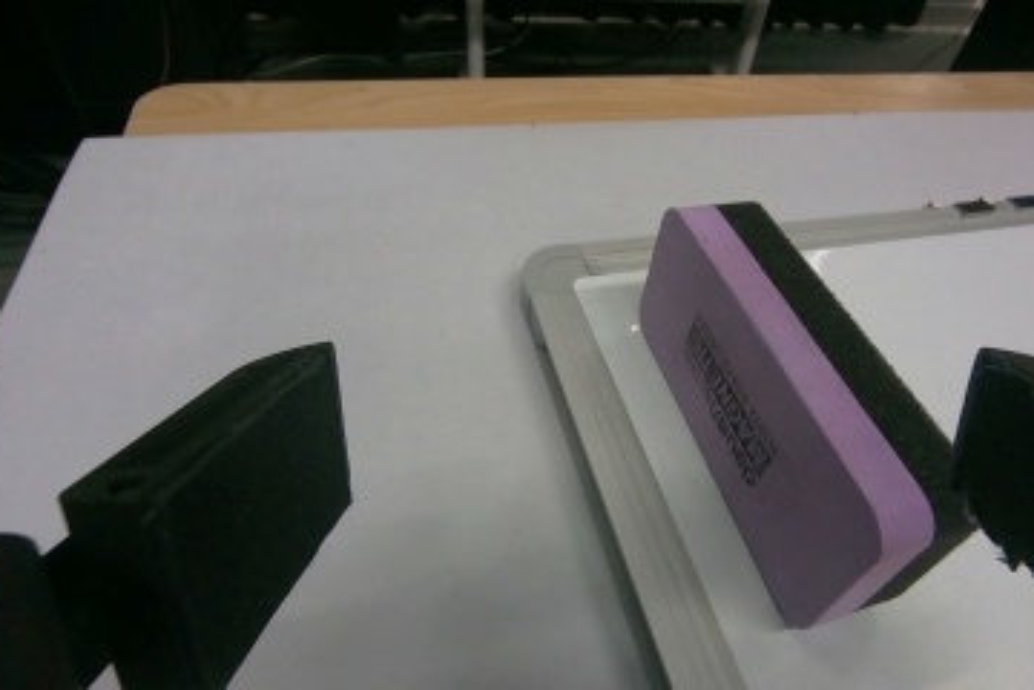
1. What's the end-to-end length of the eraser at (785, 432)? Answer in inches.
Roughly 4.2 in at its longest.
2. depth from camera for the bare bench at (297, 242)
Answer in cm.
Approximately 23.6 cm.
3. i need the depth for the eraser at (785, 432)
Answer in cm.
Close to 14.0 cm.
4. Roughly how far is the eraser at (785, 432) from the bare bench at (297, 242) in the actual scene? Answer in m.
approx 0.192 m
